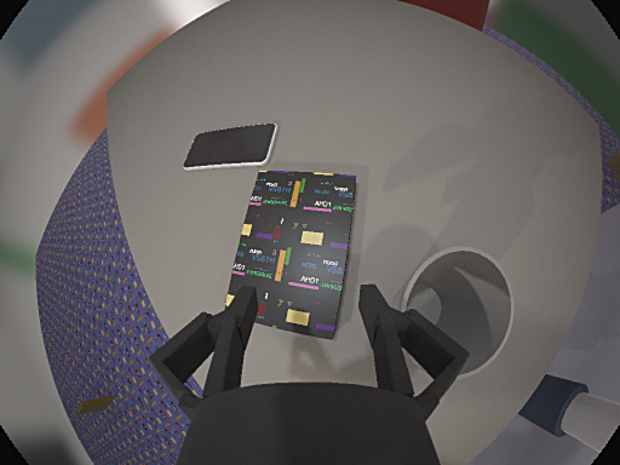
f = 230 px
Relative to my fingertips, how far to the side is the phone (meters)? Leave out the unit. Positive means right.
-0.115
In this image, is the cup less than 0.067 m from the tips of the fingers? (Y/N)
N
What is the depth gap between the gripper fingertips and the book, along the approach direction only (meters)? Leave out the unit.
0.101
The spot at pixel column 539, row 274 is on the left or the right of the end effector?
right
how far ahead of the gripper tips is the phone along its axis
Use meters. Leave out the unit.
0.217
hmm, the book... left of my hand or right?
left
